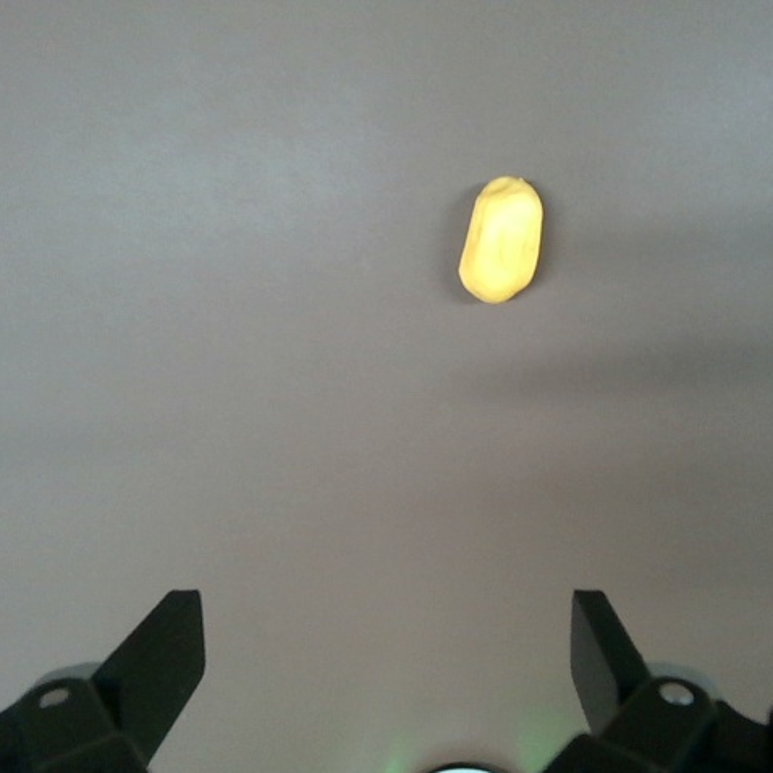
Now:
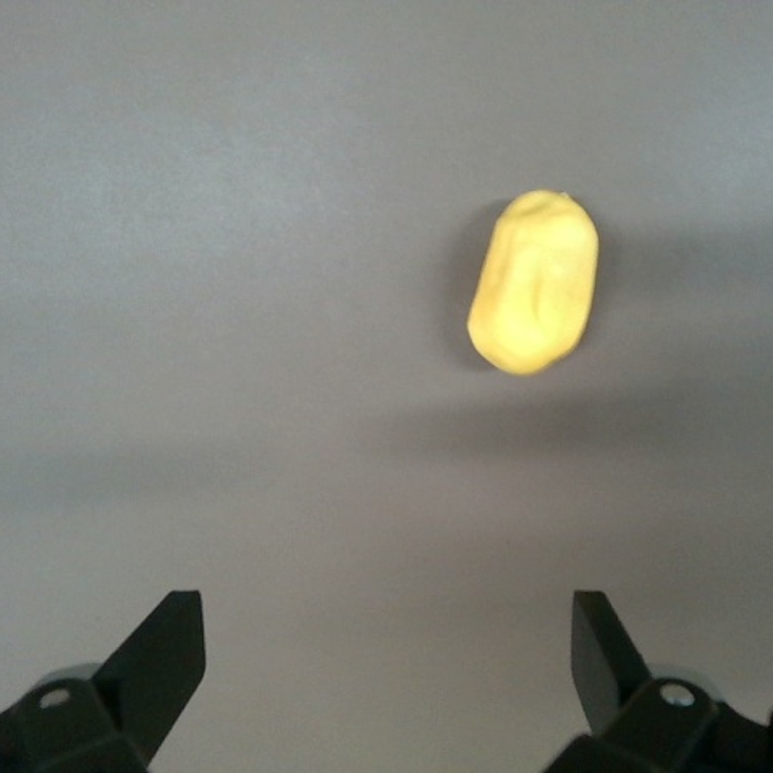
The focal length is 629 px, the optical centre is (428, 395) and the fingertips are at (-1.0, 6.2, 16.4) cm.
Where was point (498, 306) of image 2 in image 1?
[477, 256]
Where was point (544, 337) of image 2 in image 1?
[508, 275]
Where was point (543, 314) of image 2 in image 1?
[506, 260]
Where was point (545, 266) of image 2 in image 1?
[507, 228]
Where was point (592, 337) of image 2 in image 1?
[544, 275]
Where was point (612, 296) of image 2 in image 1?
[559, 249]
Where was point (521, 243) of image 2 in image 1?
[490, 213]
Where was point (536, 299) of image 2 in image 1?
[501, 250]
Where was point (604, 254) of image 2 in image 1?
[550, 220]
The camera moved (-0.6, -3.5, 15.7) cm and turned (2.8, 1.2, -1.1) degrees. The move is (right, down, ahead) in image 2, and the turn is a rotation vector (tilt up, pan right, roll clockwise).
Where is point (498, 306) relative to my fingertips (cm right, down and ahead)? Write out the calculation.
Match in image 1: (477, 256)
Lens distortion: small
Corrected for the turn = (477, 256) rotated by (-2.8, -1.2, 1.1) degrees = (466, 289)
Parallax in x = 466 − 498 = -32 px
Pixels from centre = 466 − 428 = 38 px
Depth = (focal length × move right − pixels from centre × move ahead) / parallax = (629 × (-0.6) − 38 × 15.7) / (-32) = (-377.4 − 596.6) / (-32) = -974 / (-32) = 30.4 cm
Right of the camera = (x − centre x) × depth / focal length = (498 − 428) × 30.4 / 629 = 3.4 cm
Down from the camera = (y − centre y) × depth / focal length = (306 − 395) × 30.4 / 629 = -4.3 cm
From the fingertips = (right, down, depth) − fingertips = (3.4, -4.3, 30.4) − (-1.0, 6.2, 16.4) = (4.4, -10.5, 14.0) cm
Between the fingers? no
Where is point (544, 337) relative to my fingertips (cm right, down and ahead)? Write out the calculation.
Match in image 1: (508, 275)
Lens distortion: small
Corrected for the turn = (508, 275) rotated by (-2.8, -1.2, 1.1) degrees = (496, 308)
Parallax in x = 496 − 544 = -48 px
Pixels from centre = 496 − 428 = 68 px
Depth = (focal length × move right − pixels from centre × move ahead) / parallax = (629 × (-0.6) − 68 × 15.7) / (-48) = (-377.4 − 1067.6) / (-48) = -1445 / (-48) = 30.1 cm
Right of the camera = (x − centre x) × depth / focal length = (544 − 428) × 30.1 / 629 = 5.6 cm
Down from the camera = (y − centre y) × depth / focal length = (337 − 395) × 30.1 / 629 = -2.8 cm
From the fingertips = (right, down, depth) − fingertips = (5.6, -2.8, 30.1) − (-1.0, 6.2, 16.4) = (6.6, -9.0, 13.7) cm
Between the fingers? no
